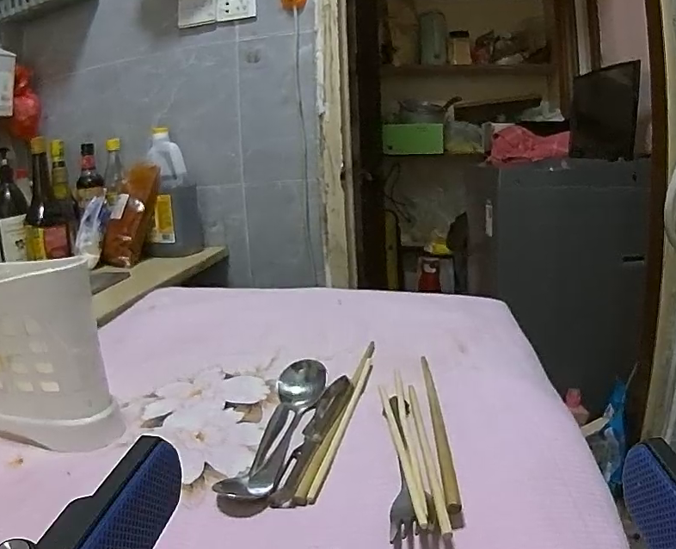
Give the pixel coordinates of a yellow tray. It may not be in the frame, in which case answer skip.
skip
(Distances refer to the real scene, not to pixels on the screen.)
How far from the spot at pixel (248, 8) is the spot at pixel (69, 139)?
50.8 centimeters
